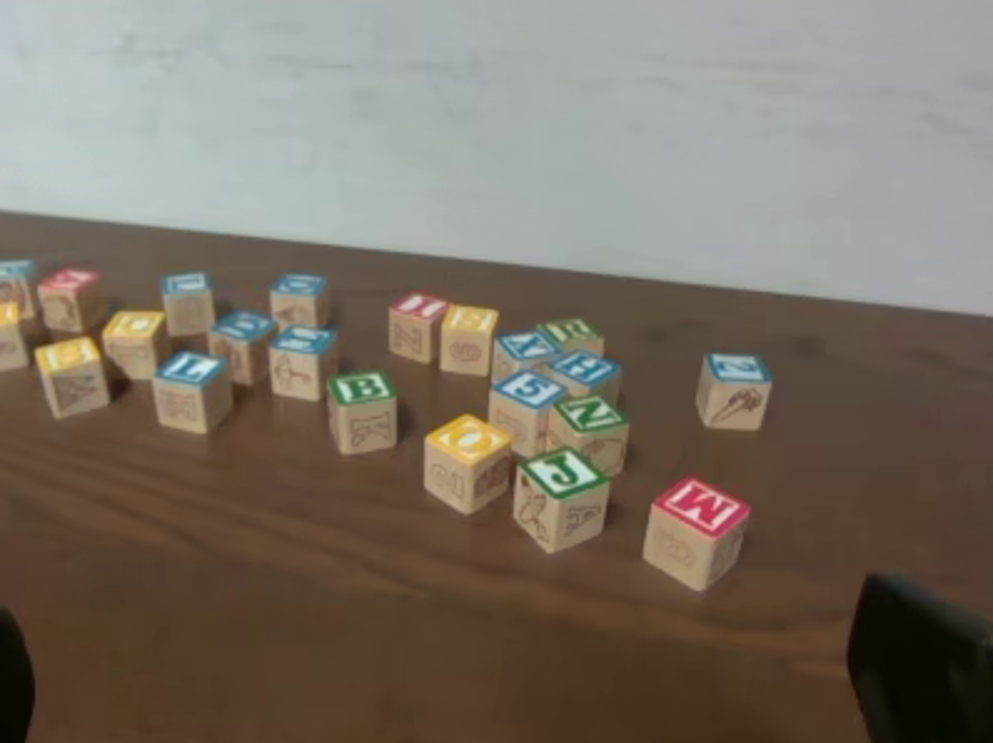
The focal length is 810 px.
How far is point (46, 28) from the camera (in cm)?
63.6
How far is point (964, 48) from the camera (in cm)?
48.9
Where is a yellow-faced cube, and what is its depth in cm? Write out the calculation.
Position in the image: (467, 460)
Endpoints: (469, 415), (469, 512)
Apparent size = 512 − 415 = 97 px
Actual size ≈ 4.6 cm
Distance = focal length × actual size ÷ apparent size = 810 × 4.6 ÷ 97 = 38.4 cm
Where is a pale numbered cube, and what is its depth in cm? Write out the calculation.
Position in the image: (734, 382)
Endpoints: (731, 426), (737, 354)
Apparent size = √((737 − 731)² + (426 − 354)²) = 72 px
Actual size ≈ 3.9 cm
Distance = focal length × actual size ÷ apparent size = 810 × 3.9 ÷ 72 = 43.9 cm
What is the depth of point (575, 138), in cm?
57.4
